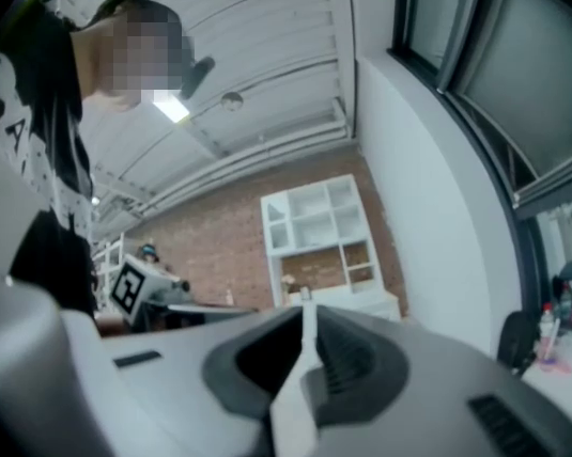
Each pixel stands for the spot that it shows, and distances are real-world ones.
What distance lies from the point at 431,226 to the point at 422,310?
0.803 meters

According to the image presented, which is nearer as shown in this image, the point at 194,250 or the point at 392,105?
the point at 392,105

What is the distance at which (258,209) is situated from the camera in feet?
7.032

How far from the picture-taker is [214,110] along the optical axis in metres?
1.593

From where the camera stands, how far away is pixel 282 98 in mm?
1600

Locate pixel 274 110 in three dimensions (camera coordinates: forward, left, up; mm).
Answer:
(1746, 181, 1471)

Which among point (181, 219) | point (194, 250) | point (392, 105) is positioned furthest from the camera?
point (181, 219)

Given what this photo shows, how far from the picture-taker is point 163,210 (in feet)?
9.638

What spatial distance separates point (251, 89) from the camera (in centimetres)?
143.8

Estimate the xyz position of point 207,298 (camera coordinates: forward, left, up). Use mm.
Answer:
(2142, 1148, -1004)

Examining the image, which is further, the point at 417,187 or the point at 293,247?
the point at 293,247

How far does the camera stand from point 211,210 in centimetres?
243.9

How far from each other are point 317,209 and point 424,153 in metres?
1.205

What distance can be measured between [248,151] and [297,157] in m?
0.677

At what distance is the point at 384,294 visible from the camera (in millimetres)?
1048

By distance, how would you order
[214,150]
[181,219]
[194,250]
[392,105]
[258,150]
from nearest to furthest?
[392,105], [258,150], [214,150], [194,250], [181,219]

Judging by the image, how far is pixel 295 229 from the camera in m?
1.665

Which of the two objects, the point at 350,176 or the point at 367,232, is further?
the point at 350,176

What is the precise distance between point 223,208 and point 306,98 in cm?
186.8

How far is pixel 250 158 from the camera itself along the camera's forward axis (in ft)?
6.525

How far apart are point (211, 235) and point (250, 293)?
3.460 feet

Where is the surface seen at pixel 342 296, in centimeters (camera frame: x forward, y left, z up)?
(136.8, -51.9, -64.1)

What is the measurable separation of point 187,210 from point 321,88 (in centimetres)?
275.8
